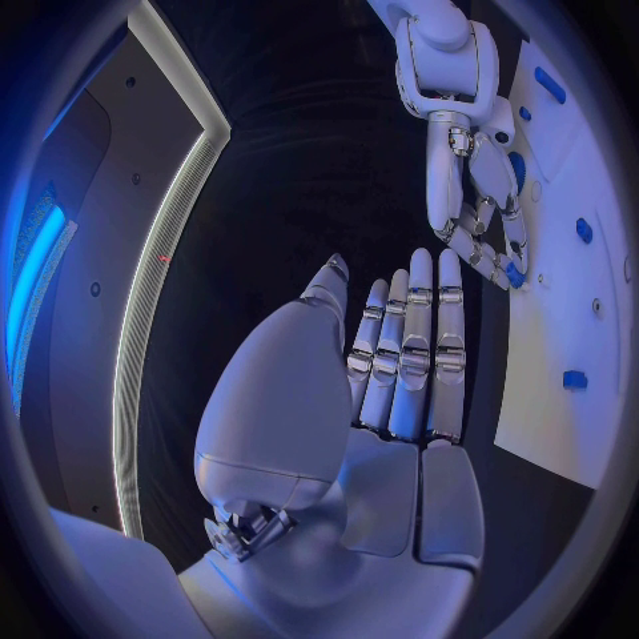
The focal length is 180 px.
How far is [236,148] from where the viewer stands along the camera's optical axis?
40.62 inches

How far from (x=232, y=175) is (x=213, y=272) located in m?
0.578

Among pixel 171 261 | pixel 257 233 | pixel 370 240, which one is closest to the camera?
pixel 370 240

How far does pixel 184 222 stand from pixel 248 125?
2.586 ft

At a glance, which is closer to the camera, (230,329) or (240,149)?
(230,329)

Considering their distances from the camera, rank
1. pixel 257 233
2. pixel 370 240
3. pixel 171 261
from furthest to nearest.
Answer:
pixel 171 261, pixel 257 233, pixel 370 240

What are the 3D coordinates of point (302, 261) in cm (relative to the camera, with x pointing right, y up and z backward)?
(-7.6, 18.5, -70.1)

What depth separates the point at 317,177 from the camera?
2.513ft

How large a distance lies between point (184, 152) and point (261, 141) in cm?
61.3

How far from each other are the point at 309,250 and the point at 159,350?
1.033m

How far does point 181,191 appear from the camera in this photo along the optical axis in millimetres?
941

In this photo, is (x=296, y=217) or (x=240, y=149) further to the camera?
(x=240, y=149)

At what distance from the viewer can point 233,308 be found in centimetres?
75.3

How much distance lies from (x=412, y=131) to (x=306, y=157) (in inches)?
22.75

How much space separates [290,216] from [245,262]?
26.6 cm

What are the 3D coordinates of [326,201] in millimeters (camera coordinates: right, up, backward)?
(20, 410, -726)

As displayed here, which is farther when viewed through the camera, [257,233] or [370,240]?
[257,233]

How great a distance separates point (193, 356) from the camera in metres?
0.771

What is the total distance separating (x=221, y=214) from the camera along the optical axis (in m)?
0.905

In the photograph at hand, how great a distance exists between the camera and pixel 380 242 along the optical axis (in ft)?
2.082

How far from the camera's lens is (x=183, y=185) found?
3.079 ft

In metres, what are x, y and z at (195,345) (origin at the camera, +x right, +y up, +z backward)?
(-0.634, -0.100, -0.780)

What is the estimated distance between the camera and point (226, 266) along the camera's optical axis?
2.653 feet
